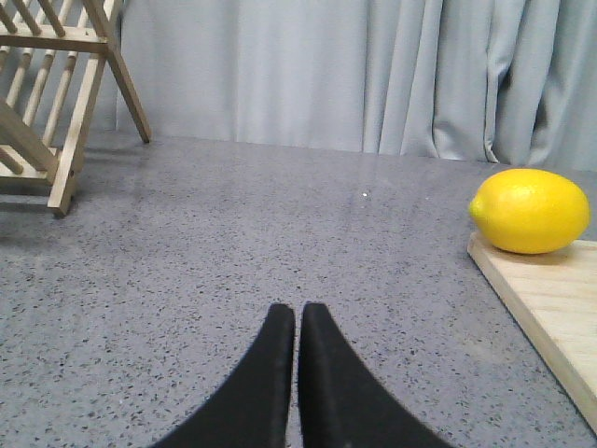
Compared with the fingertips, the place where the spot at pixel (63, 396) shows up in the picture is lower.
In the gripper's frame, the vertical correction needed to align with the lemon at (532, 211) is 4.7 centimeters down.
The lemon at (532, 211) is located 26.9 centimeters from the end effector's fingertips.
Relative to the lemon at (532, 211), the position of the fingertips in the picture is lower.
